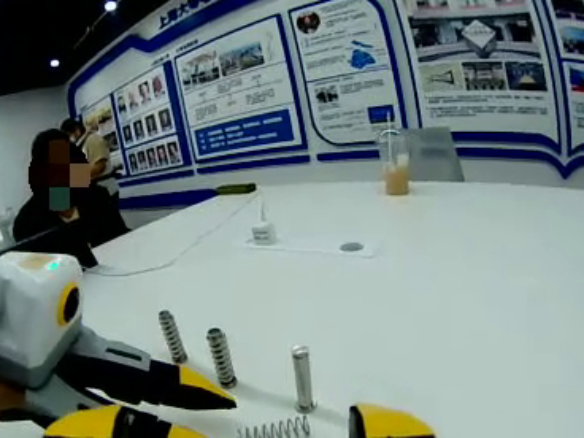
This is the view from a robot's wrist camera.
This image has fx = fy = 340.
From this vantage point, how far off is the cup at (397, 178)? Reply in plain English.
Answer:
The cup at (397, 178) lies at roughly 0.86 m from the camera.
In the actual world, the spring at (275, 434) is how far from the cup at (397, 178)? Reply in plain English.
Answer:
Measured in 3D, the distance from the spring at (275, 434) to the cup at (397, 178) is 0.76 m.
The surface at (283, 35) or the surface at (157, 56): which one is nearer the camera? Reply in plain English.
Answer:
Of the two, the surface at (283, 35) and the surface at (157, 56), the one nearest the camera is the surface at (283, 35).
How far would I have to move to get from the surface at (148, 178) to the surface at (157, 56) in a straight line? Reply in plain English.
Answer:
Taking depth into account, the surface at (148, 178) and the surface at (157, 56) are 1.39 m apart.
